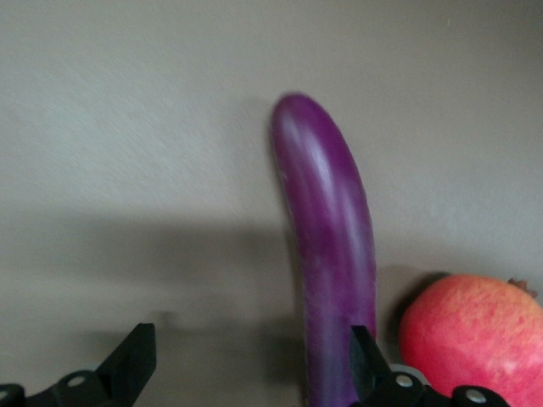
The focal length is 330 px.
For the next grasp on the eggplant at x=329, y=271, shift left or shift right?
Going by the photo, right.
